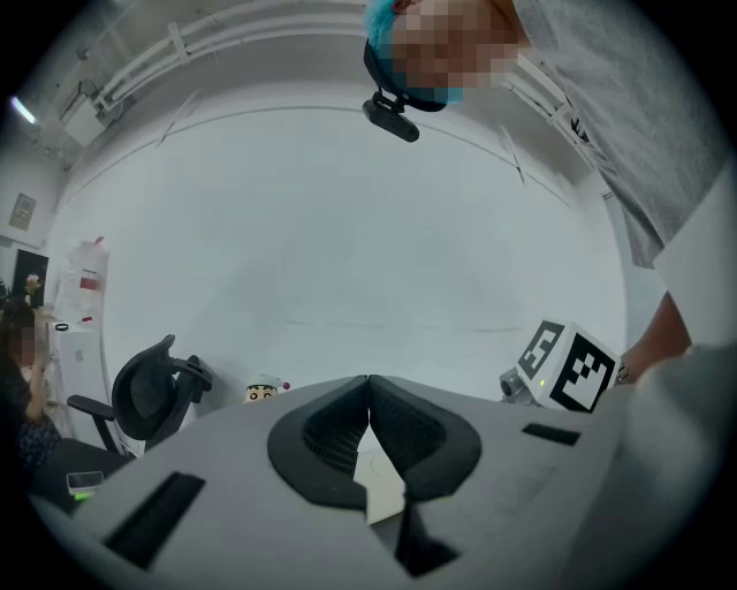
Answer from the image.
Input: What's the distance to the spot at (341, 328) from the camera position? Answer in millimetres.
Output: 548 mm
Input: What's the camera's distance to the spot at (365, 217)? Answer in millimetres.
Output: 596 mm
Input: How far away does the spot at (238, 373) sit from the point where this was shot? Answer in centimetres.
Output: 48.2 cm
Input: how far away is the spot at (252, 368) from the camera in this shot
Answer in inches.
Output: 19.4 in
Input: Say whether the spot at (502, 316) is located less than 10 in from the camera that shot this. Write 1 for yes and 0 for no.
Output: 0
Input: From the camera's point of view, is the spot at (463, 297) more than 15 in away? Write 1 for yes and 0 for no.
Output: 1
